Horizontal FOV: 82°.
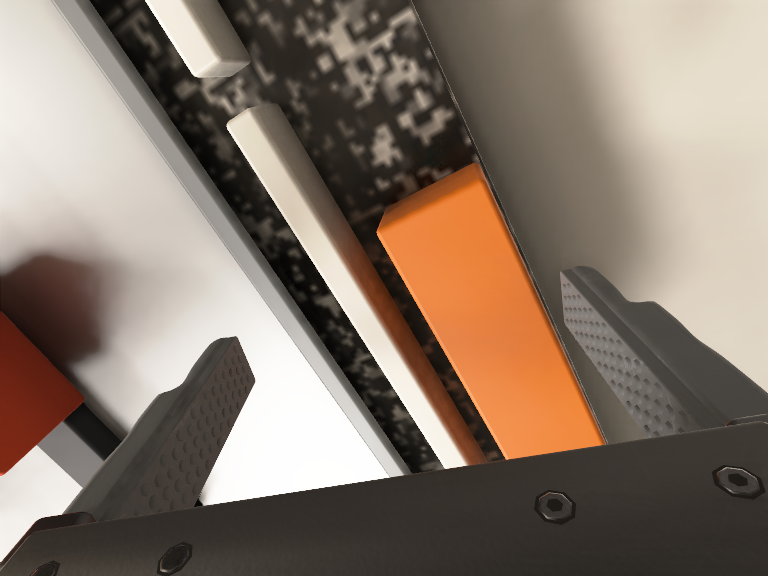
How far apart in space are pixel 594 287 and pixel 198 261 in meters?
0.15

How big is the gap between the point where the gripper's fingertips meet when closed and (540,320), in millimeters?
51

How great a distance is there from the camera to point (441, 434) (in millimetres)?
193

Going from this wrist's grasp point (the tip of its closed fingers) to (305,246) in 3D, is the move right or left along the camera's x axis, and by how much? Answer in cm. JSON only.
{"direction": "left", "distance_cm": 3.3}

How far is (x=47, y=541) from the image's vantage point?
0.07 metres

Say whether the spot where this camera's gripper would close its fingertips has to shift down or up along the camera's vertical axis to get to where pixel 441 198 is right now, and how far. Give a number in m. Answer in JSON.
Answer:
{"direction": "up", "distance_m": 0.043}

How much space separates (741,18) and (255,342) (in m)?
0.23

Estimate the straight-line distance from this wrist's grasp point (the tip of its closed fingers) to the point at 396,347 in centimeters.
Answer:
2.6

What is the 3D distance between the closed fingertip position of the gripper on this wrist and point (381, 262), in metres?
0.04

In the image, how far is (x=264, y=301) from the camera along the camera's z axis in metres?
0.19

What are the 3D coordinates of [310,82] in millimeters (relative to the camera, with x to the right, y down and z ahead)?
(-27, -74, 160)

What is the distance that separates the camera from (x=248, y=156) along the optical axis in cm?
14.9

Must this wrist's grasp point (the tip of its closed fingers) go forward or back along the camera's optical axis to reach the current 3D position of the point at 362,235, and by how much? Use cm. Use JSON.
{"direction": "forward", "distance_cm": 3.1}

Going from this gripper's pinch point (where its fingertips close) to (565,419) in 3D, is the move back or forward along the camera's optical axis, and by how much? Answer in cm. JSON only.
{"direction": "forward", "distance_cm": 2.3}

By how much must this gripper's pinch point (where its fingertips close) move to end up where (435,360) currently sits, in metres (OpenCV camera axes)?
(0.019, 0.020, 0.054)

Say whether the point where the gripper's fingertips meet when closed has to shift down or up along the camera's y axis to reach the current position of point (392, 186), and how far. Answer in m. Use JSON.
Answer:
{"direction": "up", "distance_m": 0.054}

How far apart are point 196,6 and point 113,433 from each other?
8.34 inches

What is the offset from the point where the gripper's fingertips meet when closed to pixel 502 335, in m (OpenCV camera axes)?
(0.039, 0.003, 0.010)

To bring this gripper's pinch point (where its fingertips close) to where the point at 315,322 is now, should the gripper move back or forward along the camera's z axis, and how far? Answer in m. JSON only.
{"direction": "forward", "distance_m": 0.052}

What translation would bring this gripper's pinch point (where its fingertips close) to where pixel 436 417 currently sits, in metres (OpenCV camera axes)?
(0.018, 0.041, 0.037)
